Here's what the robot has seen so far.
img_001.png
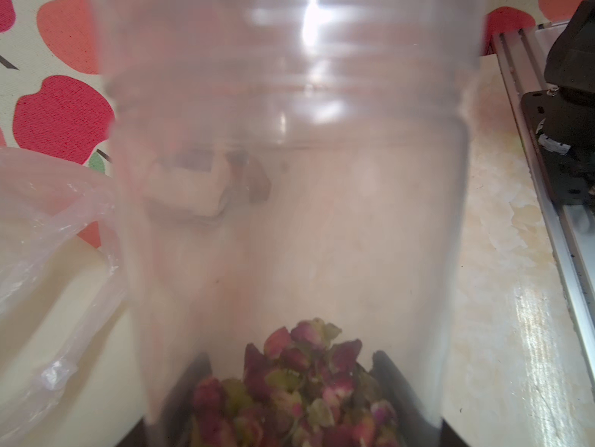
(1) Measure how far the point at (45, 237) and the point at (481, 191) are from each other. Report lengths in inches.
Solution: 17.6
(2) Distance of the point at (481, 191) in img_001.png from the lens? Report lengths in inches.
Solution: 13.3
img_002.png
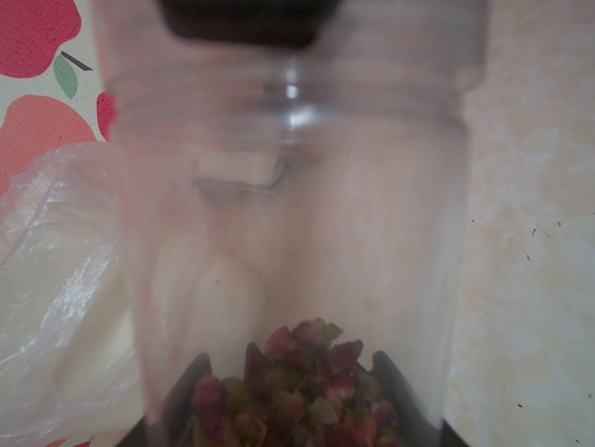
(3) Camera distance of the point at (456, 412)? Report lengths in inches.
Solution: 8.4
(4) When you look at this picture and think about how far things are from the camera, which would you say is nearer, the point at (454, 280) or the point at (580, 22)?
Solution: point at (454, 280)
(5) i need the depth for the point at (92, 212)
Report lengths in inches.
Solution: 7.0
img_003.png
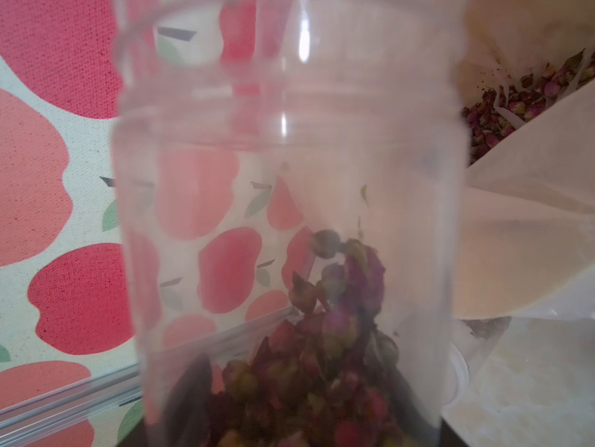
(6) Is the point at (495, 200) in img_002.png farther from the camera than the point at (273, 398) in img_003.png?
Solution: yes
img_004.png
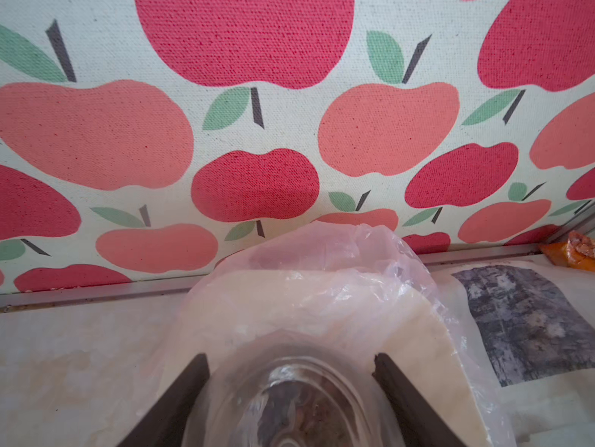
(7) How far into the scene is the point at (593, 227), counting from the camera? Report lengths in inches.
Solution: 21.9
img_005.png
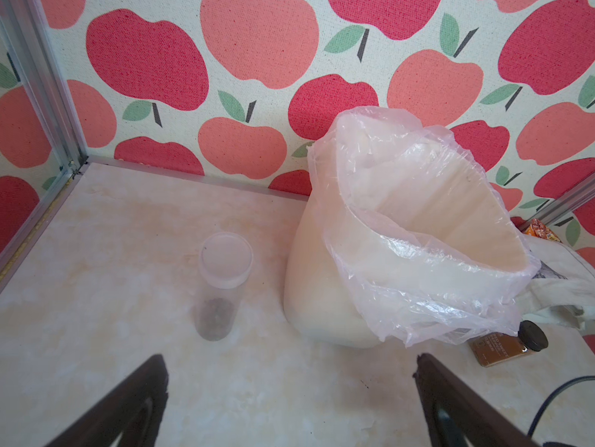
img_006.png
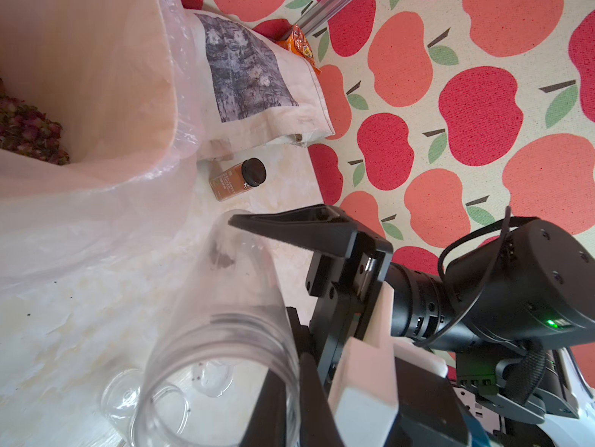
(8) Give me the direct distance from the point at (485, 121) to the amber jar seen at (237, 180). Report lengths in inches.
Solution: 20.6
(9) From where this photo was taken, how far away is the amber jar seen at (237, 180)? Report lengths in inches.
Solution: 16.3
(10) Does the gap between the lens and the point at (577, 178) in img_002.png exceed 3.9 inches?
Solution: yes
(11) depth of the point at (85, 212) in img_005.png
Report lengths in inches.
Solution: 16.7
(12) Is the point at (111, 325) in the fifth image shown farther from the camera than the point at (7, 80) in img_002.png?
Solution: no
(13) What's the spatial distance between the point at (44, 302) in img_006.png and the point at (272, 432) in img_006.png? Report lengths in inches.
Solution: 13.9
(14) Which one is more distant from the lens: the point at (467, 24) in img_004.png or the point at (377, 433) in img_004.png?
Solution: point at (467, 24) in img_004.png
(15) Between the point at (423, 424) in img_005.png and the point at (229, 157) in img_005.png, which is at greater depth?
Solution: point at (229, 157) in img_005.png
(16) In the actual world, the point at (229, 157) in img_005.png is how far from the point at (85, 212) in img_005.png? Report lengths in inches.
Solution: 10.9
